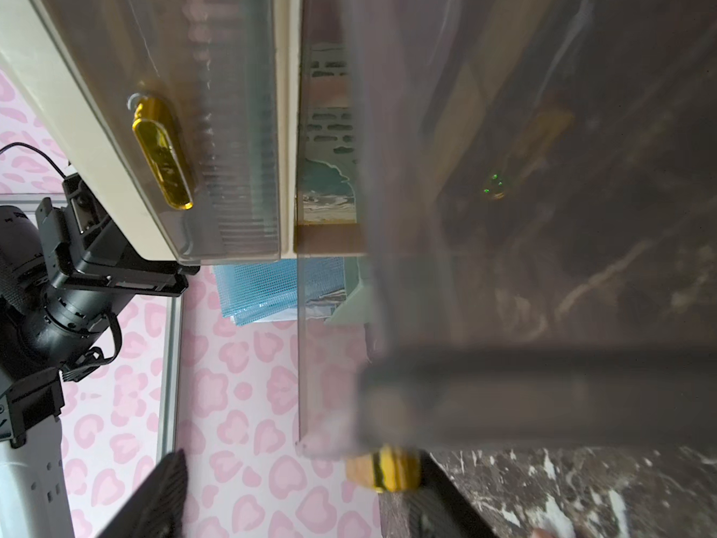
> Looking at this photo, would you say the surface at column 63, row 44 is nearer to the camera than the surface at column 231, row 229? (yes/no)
Yes
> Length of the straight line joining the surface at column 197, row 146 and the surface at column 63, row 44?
2.1 in
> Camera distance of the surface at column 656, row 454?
7.4 in
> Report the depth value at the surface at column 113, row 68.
4.2 in
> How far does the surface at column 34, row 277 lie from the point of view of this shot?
9.2 in
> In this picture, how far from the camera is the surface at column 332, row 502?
27.2 in
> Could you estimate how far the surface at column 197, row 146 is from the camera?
5.5 in
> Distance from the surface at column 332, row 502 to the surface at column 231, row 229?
26.0 in
